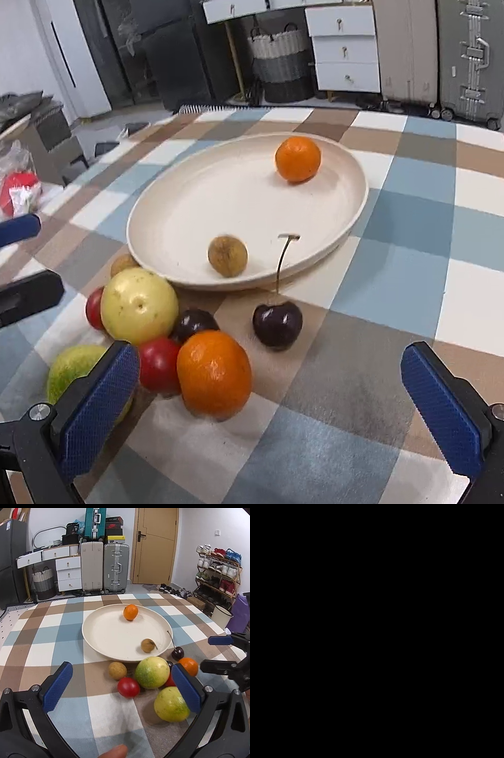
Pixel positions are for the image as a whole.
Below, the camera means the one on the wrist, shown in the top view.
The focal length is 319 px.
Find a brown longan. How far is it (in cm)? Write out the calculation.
Pixel: (226, 255)
Edge pixels: (208, 256), (248, 256)
Span in the image = 248 - 208 = 40 px
True span: about 2.9 cm
Distance from the camera = focal length * true span / span in the image = 319 * 2.9 / 40 = 23.1 cm
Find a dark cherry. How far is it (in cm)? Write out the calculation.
Pixel: (278, 322)
Edge pixels: (254, 330), (303, 323)
Span in the image = sqrt((303 - 254)^2 + (330 - 323)^2) = 49 px
True span: about 2.9 cm
Distance from the camera = focal length * true span / span in the image = 319 * 2.9 / 49 = 18.9 cm
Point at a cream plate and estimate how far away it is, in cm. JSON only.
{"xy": [205, 199], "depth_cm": 31.9}
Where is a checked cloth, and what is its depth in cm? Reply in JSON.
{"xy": [412, 218], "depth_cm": 25.1}
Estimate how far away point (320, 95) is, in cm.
199.1
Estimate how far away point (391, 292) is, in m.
0.20
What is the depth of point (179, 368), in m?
0.15
